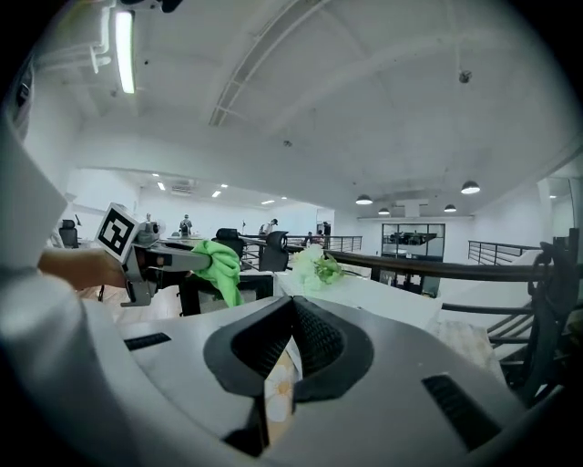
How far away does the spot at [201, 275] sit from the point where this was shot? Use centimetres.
About 20.6 centimetres

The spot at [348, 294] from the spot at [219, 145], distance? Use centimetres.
About 380.0 centimetres

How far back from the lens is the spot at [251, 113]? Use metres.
About 2.509 metres

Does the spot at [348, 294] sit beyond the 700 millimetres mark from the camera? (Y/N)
N

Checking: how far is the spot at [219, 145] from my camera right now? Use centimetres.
About 278.4 centimetres

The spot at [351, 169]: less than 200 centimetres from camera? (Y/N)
N

